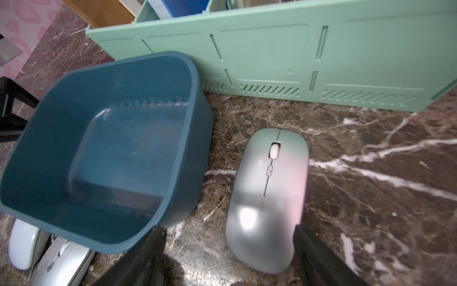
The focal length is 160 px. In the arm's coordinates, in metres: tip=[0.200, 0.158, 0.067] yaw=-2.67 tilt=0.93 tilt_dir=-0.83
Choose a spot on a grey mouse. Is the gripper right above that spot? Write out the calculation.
Grey mouse: at (269, 193)
Where the gripper would land: (242, 231)
Gap right in the picture ≈ 0.023 m
Gap up in the picture ≈ 0.026 m
Picture right, in the arm's axes = (cos(yaw), sin(yaw)) = (cos(-2.67), sin(-2.67)) = (-0.891, -0.454)
Picture up, in the arm's axes = (-sin(yaw), cos(yaw)) = (0.454, -0.891)
Move = gap right * picture right + gap up * picture up = 0.023 * (-0.891, -0.454) + 0.026 * (0.454, -0.891) = (-0.009, -0.034) m
New position = tip + move = (0.200, 0.158) + (-0.009, -0.034) = (0.191, 0.124) m
Length of the move = sqrt((-0.009)^2 + (-0.034)^2) = 0.035 m
Lined up (within 0.02 m)? 0.035 >= 0.02, so no
